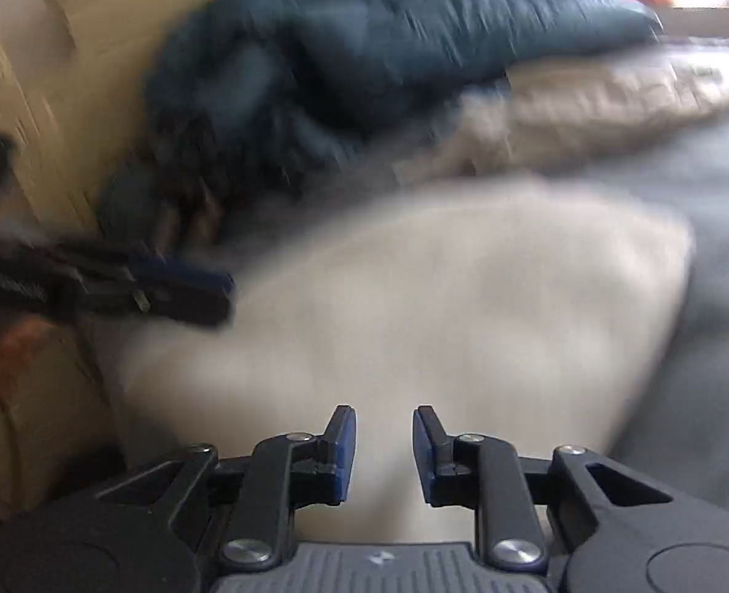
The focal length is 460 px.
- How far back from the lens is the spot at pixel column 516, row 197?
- approximately 0.303 metres
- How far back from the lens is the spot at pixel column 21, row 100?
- approximately 0.790 metres
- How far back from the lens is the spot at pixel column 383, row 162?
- approximately 0.667 metres
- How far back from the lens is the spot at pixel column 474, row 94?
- approximately 0.753 metres
